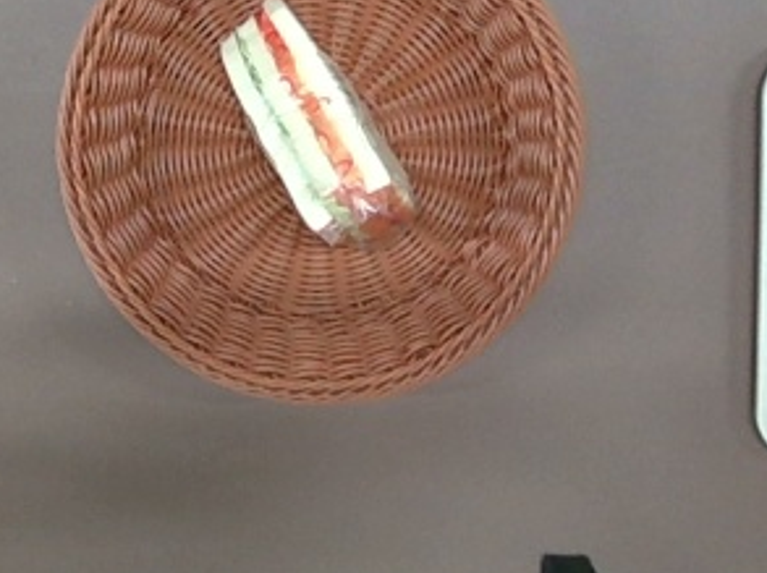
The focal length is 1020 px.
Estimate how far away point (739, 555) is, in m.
0.667
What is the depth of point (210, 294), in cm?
61.5
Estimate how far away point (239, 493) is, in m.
0.660
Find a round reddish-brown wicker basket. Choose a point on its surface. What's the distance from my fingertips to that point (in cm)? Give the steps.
Where the fingertips would meet: pixel (248, 569), depth: about 16.3 cm
Round reddish-brown wicker basket: pixel (441, 35), depth: about 59.2 cm
Ahead = object depth - fingertip depth = 59.2 - 16.3 = 42.9 cm
Right of the fingertips: about 8.0 cm
Down from the fingertips: about -17.4 cm
Straight-line distance = sqrt(ahead^2 + right^2 + down^2) = sqrt(42.9^2 + 8.0^2 + (-17.4)^2) = 47.0 cm
